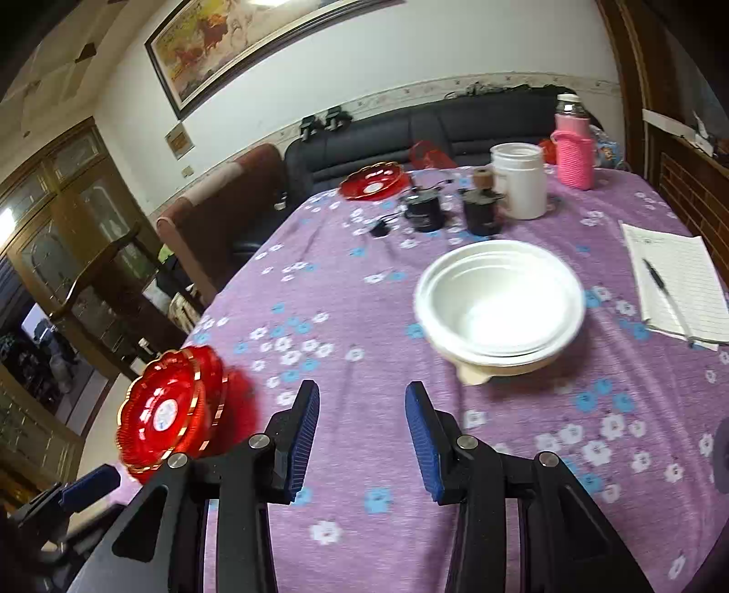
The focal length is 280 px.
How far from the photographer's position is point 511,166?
31.2 centimetres

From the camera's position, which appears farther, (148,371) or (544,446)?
(148,371)

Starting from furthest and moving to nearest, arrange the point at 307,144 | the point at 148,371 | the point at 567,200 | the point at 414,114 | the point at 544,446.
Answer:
1. the point at 307,144
2. the point at 414,114
3. the point at 567,200
4. the point at 148,371
5. the point at 544,446

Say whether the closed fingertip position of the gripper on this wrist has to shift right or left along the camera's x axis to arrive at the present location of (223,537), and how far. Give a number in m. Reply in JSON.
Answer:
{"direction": "left", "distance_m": 0.031}

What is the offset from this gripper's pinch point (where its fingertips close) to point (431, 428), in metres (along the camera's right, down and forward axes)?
(0.023, 0.001, -0.043)

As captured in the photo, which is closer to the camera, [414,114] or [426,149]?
[426,149]

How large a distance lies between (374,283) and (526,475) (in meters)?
0.319

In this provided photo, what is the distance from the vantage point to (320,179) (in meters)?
1.490

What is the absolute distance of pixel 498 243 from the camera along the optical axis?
25.6 cm

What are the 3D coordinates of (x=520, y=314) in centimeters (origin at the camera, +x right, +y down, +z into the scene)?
(15.3, -0.1, 23.8)

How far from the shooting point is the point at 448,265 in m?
0.267

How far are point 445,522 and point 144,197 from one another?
3.707 metres

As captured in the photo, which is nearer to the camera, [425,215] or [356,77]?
[425,215]

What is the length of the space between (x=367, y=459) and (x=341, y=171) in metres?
1.516

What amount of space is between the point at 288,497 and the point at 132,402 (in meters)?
0.353

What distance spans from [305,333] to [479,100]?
4.766ft

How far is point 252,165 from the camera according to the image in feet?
4.786

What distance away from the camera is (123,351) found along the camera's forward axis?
7.172ft

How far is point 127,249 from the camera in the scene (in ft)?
7.484

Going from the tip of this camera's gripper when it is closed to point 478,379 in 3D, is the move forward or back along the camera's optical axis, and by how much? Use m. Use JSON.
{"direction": "forward", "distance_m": 0.060}

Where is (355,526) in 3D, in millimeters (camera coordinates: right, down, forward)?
(-4, 163, 173)

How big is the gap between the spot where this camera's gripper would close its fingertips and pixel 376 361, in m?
0.154

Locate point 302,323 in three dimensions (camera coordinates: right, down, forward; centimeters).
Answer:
(-7.7, 1.0, 36.5)

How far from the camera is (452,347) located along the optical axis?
0.195m

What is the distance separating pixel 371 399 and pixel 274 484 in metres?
0.197

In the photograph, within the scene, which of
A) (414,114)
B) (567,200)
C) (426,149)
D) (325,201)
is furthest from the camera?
(414,114)

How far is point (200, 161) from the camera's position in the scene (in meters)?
1.869
